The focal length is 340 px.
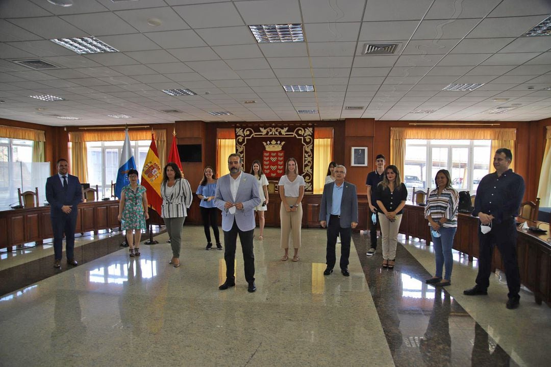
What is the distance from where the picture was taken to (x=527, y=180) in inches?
367

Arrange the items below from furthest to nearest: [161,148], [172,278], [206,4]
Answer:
[161,148]
[172,278]
[206,4]

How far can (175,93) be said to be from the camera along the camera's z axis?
6.29 metres

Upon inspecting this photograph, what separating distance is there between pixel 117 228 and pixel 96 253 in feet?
8.97

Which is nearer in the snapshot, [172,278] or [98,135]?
[172,278]

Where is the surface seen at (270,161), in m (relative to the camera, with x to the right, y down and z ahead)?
(-0.15, -0.63, 9.70)

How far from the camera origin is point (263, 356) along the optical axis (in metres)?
2.57

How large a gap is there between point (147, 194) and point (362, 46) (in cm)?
527

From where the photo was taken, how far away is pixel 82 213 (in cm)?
760

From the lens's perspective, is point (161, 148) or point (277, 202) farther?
point (161, 148)

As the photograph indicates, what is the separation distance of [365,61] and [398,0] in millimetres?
1513

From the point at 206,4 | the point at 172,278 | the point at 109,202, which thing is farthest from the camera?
the point at 109,202

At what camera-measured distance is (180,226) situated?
5.05 m

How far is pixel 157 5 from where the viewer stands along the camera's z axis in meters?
2.89

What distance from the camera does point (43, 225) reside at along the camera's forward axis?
22.3 feet

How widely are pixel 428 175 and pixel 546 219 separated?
3.15 metres

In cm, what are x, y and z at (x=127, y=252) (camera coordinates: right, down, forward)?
(-263, 123, 599)

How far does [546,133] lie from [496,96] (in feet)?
13.2

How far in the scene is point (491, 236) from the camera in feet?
12.2

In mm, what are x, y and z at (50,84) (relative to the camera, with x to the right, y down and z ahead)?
(-3734, -1641, 5582)

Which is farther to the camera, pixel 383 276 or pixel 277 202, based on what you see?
pixel 277 202

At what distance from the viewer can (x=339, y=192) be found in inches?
177

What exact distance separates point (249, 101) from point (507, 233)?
5055 millimetres
